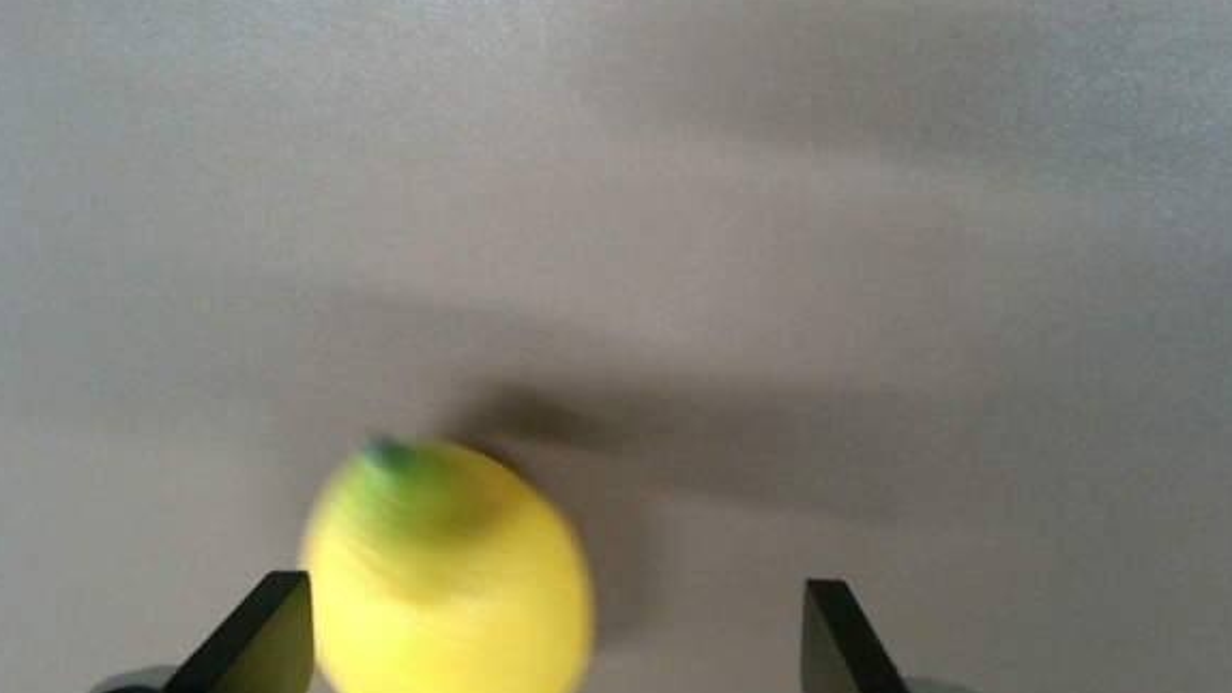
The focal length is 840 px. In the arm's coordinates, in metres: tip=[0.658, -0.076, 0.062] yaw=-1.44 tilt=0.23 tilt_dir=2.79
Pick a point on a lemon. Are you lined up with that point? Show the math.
Lemon: pixel (449, 580)
Going straight down, the gripper lands at: (572, 568)
Error right in the picture ≈ -0.022 m
Error up in the picture ≈ 0.006 m
Picture right, in the arm's axes = (cos(yaw), sin(yaw)) = (cos(-1.44), sin(-1.44)) = (0.130, -0.991)
Picture up, in the arm's axes = (-sin(yaw), cos(yaw)) = (0.991, 0.130)
Move = error right × picture right + error up × picture up = -0.022 × (0.130, -0.991) + 0.006 × (0.991, 0.130) = (0.003, 0.023) m
Target = tip + move = (0.658, -0.076) + (0.003, 0.023) = (0.661, -0.053) m
Length of the move = √(0.003² + 0.023²) = 0.023 m
Lined up (within 0.02 m)? 0.023 ≥ 0.02, so no
